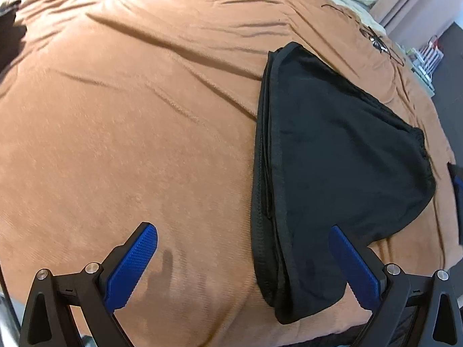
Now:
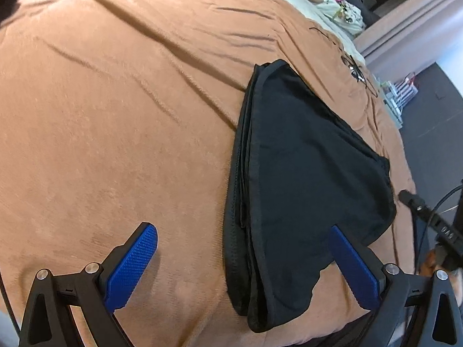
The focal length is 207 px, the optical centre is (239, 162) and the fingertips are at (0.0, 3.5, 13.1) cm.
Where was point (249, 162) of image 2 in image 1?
[271, 150]
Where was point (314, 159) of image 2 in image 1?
[342, 138]
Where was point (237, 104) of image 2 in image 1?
[254, 94]
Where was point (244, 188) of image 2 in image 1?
[268, 177]
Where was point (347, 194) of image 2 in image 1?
[379, 172]
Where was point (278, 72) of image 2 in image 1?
[293, 55]
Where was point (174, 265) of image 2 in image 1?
[201, 259]
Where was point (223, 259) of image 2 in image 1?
[251, 251]
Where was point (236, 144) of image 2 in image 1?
[258, 134]
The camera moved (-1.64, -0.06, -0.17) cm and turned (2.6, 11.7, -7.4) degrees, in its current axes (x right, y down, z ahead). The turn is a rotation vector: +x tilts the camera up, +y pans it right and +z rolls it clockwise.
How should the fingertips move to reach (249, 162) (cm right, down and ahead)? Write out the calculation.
Match in image 1: (271, 150)
Lens distortion: small
Without the rotation = (271, 150) rotated by (-2.6, -11.7, 7.4) degrees = (229, 161)
Shift in x = 229 - 249 = -20 px
Pixels from centre = 229 - 239 = -10 px
Depth = (focal length × move right - pixels from centre × move ahead) / shift = (207 × (-1.64) - (-10) × (-0.17)) / (-20) = (-339.48 - 1.7) / (-20) = -341.18 / (-20) = 17.1 cm
Right of the camera = (x - centre x) × depth / focal length = (249 - 239) × 17.1 / 207 = 0.8 cm
Down from the camera = (y - centre y) × depth / focal length = (162 - 162) × 17.1 / 207 = 0.0 cm
From the fingertips = (right, down, depth) - fingertips = (0.8, 0.0, 17.1) - (0.0, 3.5, 13.1) = (0.8, -3.5, 4.0) cm
Would the fingertips close on that exact spot? no
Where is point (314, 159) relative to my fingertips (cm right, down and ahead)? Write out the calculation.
Match in image 1: (342, 138)
Lens distortion: too large to triangulate
Depth by eye ≈ 24.0 cm
Right of the camera ≈ 9.2 cm
Down from the camera ≈ -0.5 cm
From the fingertips = (right, down, depth) - fingertips = (9.2, -0.5, 24.0) - (0.0, 3.5, 13.1) = (9.2, -4.0, 10.9) cm
Would the fingertips close on that exact spot? no
